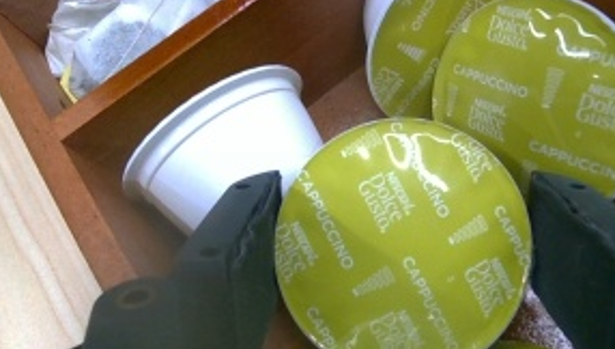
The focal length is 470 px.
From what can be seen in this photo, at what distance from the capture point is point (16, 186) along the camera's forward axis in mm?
179

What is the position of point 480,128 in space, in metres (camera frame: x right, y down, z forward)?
(0.043, -0.011, 0.111)

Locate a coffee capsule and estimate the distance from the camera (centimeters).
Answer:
[403,248], 9.2 centimeters

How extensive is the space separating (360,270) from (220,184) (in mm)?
37

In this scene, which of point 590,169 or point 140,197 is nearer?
point 590,169

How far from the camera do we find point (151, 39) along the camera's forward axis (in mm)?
138

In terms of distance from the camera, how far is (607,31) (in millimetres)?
88

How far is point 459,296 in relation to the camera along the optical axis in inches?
3.52

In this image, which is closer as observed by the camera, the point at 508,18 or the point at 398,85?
the point at 508,18

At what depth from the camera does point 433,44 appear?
0.118 m

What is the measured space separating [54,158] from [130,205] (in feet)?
0.065

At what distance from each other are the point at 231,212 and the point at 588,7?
0.082 meters

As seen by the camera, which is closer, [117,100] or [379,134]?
[379,134]

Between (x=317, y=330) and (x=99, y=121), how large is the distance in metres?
0.070

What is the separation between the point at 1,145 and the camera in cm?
18.9

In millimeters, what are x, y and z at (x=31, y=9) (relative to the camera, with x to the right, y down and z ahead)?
(-83, -50, 152)

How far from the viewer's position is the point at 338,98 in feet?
0.515

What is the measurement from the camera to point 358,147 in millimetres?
83
